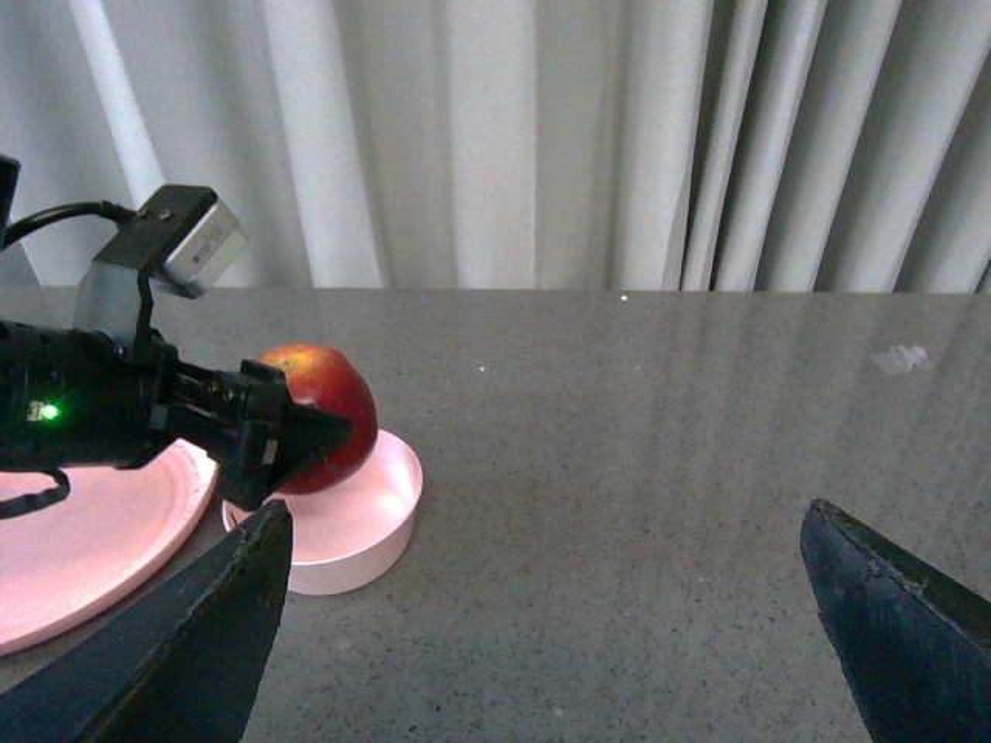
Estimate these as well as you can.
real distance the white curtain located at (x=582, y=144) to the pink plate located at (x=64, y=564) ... 56.3 centimetres
